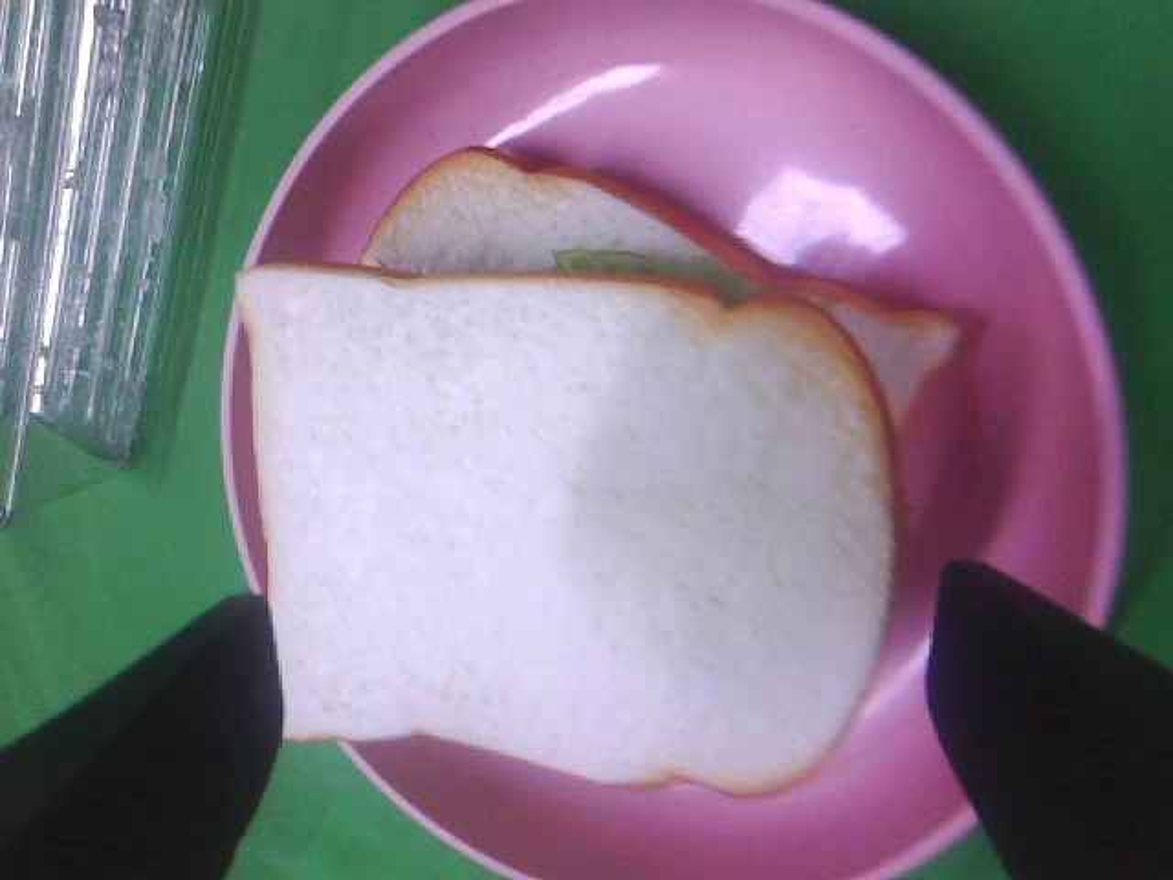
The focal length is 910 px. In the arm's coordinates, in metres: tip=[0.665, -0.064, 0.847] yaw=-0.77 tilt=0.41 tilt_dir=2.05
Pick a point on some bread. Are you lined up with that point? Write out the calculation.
Bread: at (580, 532)
Going straight down, the gripper lands at: (690, 516)
Offset right in the picture ≈ -0.021 m
Offset up in the picture ≈ -0.006 m
Picture right, in the arm's axes = (cos(yaw), sin(yaw)) = (cos(-0.77), sin(-0.77)) = (0.718, -0.696)
Picture up, in the arm's axes = (-sin(yaw), cos(yaw)) = (0.696, 0.718)
Move = offset right × picture right + offset up × picture up = -0.021 × (0.718, -0.696) + (-0.006) × (0.696, 0.718) = (-0.019, 0.010) m
Goal = tip + move = (0.665, -0.064) + (-0.019, 0.010) = (0.646, -0.054) m
Length of the move = √((-0.019)² + 0.010²) = 0.021 m
Lined up (within 0.02 m)? 0.021 ≥ 0.02, so no
